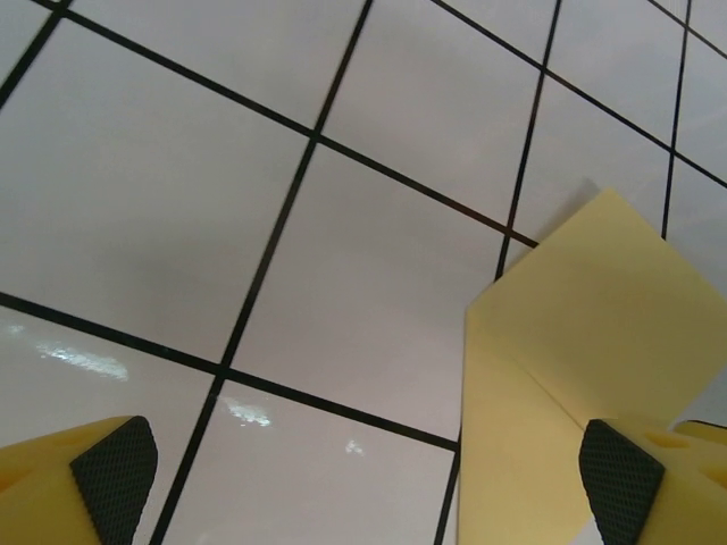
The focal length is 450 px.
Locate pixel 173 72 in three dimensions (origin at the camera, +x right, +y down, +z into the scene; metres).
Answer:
(-0.072, -0.077, 0.170)

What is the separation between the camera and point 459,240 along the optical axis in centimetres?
20.2

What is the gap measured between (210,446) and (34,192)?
102 millimetres

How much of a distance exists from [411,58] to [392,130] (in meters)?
0.041

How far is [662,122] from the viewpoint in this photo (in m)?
0.270

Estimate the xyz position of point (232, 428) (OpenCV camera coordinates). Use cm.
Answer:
(-4.5, 5.3, 15.5)

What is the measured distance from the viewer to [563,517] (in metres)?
0.195

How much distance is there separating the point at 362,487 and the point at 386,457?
0.046 feet

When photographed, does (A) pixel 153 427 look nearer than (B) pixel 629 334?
Yes

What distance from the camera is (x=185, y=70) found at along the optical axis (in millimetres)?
172

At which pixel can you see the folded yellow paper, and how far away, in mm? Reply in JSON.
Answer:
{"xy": [591, 329], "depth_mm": 220}

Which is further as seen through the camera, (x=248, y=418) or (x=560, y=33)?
(x=560, y=33)

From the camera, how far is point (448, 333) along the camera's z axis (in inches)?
7.53

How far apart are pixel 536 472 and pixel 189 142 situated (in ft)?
0.646

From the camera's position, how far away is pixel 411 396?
0.180m

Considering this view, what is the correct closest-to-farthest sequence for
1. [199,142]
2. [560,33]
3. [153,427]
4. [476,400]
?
[153,427] → [199,142] → [476,400] → [560,33]

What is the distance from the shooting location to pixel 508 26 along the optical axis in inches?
9.38

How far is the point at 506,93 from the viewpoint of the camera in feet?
0.750

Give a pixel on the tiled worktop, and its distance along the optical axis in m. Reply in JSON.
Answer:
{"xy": [148, 204], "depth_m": 0.158}
